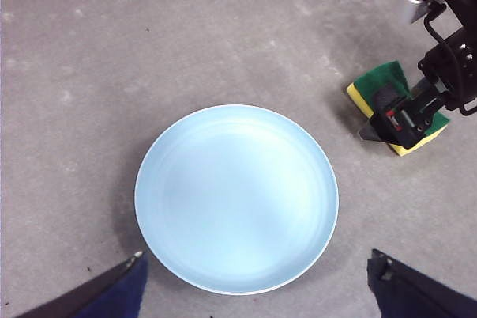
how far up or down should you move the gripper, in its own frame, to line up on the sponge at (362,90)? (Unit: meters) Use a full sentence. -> The gripper's vertical error to the sponge at (362,90), expressed in its own frame, is 0.034 m up.
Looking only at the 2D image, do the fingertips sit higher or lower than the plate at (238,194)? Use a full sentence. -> In the 2D image, the fingertips appear lower than the plate at (238,194).
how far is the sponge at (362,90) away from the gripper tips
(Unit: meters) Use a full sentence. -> The sponge at (362,90) sits 0.339 m from the gripper's fingertips.
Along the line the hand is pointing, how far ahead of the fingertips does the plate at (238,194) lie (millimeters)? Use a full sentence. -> To be level with the plate at (238,194), the gripper must still advance 236 mm.
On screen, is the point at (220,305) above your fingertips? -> No.
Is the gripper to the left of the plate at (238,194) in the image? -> no
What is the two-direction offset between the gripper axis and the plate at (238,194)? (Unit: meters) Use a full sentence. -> The alignment correction needed for the plate at (238,194) in the gripper frame is 0.022 m left and 0.064 m down.
